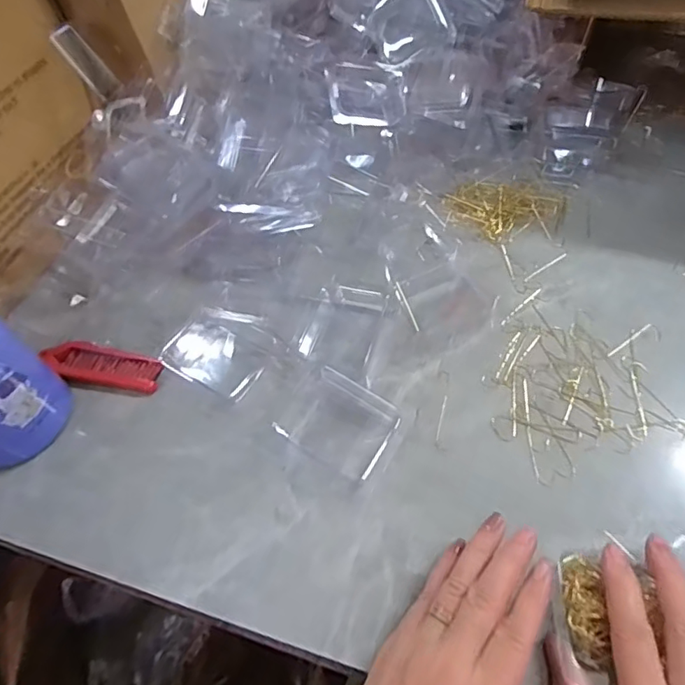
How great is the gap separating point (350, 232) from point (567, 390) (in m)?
0.252

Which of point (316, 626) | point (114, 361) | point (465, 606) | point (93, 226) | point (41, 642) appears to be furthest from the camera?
point (41, 642)

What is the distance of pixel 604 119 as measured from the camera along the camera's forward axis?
0.536 meters

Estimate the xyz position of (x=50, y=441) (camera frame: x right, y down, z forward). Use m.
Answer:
(-0.221, 0.067, 0.459)

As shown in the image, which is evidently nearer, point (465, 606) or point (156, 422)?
point (465, 606)

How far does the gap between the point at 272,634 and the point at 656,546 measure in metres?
0.235

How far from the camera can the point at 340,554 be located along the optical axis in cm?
38.0

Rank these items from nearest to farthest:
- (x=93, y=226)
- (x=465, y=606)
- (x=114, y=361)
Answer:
(x=465, y=606)
(x=114, y=361)
(x=93, y=226)

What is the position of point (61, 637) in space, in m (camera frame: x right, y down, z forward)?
(-0.317, 0.325, 0.734)

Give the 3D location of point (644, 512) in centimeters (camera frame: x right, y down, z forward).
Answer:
(20.3, 10.8, 36.0)

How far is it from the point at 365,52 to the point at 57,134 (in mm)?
335

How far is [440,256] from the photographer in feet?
1.647

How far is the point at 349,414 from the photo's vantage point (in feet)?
1.405

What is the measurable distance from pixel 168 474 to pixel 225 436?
46 millimetres

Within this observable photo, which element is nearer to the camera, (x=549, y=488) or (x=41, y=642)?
(x=549, y=488)

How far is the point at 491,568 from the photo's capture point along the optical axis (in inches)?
12.77

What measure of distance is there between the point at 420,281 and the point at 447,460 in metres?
0.168

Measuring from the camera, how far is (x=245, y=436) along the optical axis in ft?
1.429

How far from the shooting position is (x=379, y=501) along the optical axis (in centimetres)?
39.1

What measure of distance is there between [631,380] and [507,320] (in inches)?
4.15

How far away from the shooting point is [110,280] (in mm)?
515

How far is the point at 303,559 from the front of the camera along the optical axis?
1.255ft

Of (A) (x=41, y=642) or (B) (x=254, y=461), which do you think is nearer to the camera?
(B) (x=254, y=461)
